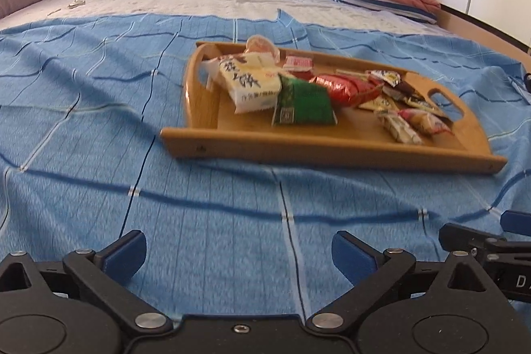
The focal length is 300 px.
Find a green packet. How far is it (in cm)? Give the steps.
Position in the image: (304, 102)
Edge pixels: (304, 125), (305, 80)
Apparent size = √((305 − 304)² + (125 − 80)²) = 45 px
Real size ≈ 4.3 cm
Distance from the camera = focal length × real size ÷ apparent size = 300 × 4.3 ÷ 45 = 28.7 cm
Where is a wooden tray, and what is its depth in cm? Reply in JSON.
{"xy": [332, 148], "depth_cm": 23.8}
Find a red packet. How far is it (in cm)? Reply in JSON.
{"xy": [348, 87], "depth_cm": 28.2}
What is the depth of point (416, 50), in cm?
65.4
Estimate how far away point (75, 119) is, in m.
0.273
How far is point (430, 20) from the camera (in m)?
1.183
